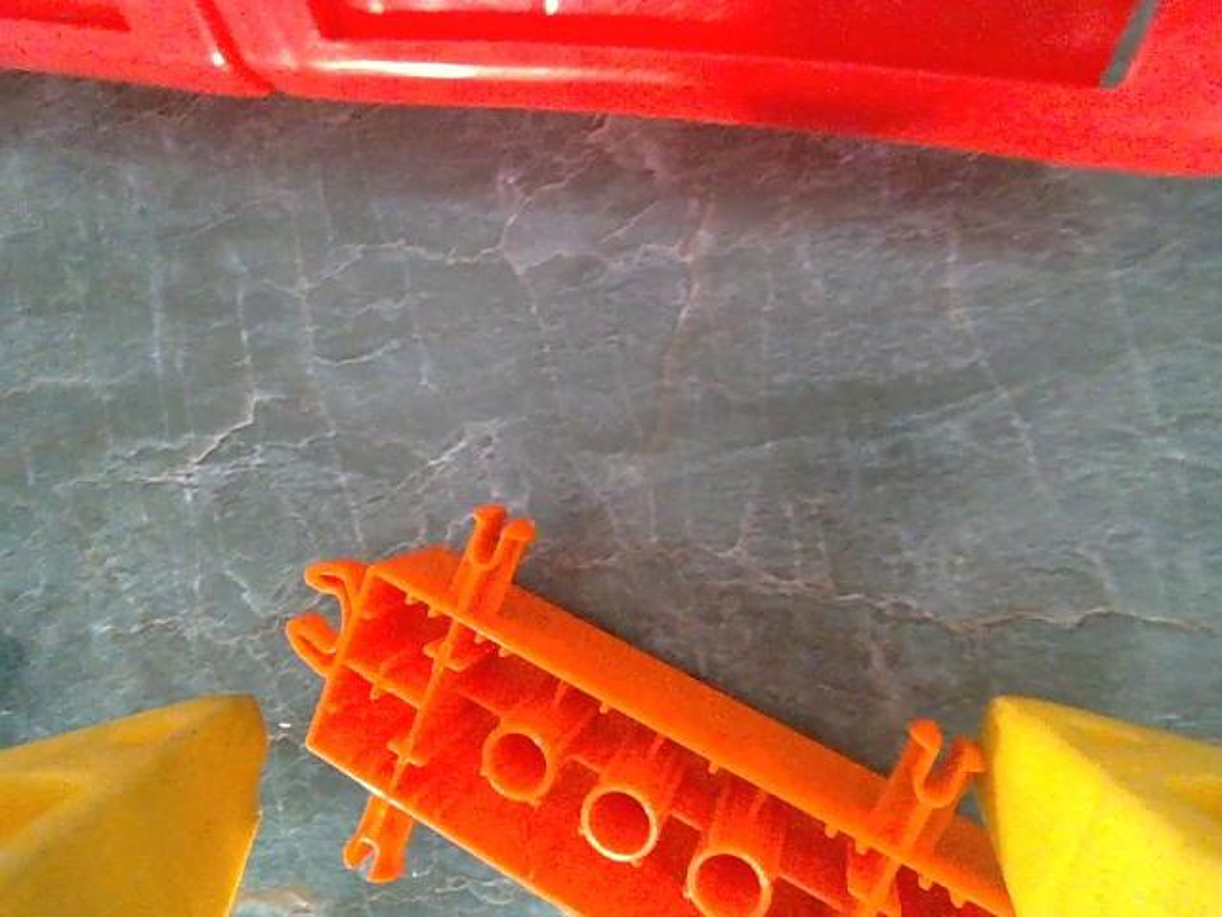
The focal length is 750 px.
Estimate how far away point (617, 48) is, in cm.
8.5
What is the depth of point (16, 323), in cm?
15.8
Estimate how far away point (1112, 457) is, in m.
0.102
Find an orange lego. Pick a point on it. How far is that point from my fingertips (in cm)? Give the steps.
Where the fingertips would meet: pixel (621, 733), depth ≈ 9.3 cm
Orange lego: pixel (652, 753), depth ≈ 10.3 cm
Forward = object depth - fingertip depth = 10.3 - 9.3 = 1.0 cm
Right of the fingertips ≈ 0.4 cm
Down from the fingertips ≈ 0.7 cm
Total distance = sqrt(forward^2 + right^2 + down^2) = sqrt(1.0^2 + 0.4^2 + 0.7^2) = 1.3 cm
